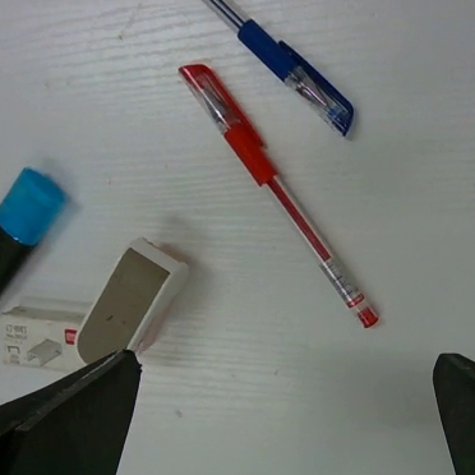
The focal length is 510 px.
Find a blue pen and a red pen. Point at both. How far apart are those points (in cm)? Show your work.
Blue pen: pixel (277, 55), depth ≈ 21.8 cm
Red pen: pixel (206, 87), depth ≈ 22.9 cm
Gap in the image plane ≈ 3.4 cm
Depth gap = 22.9 − 21.8 = 1.1 cm
Straight-line distance = √(gap in the image plane² + depth gap²) = √(3.4² + 1.1²) = 3.6 cm
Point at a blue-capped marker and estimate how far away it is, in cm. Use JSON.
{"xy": [33, 204], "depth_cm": 25.3}
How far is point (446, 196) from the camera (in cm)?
22.2
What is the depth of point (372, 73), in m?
0.217
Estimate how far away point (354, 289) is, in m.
0.236
